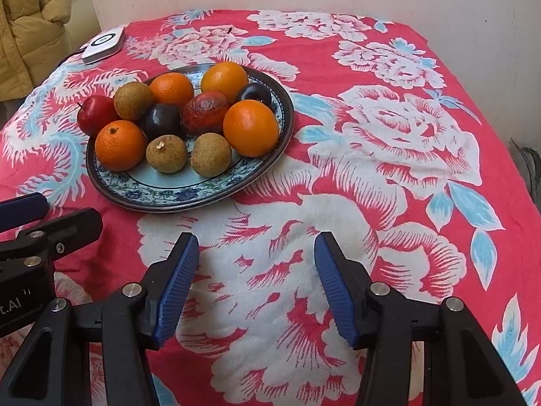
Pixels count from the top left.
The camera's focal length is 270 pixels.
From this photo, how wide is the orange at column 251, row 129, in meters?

about 0.030 meters

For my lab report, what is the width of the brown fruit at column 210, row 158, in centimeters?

about 2.2 centimeters

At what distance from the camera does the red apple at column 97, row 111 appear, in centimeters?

about 15.2 centimeters

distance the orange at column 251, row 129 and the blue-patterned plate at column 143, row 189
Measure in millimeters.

about 73 millimeters

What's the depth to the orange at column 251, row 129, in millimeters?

about 142 millimeters

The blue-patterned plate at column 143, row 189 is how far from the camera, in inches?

about 5.8 inches

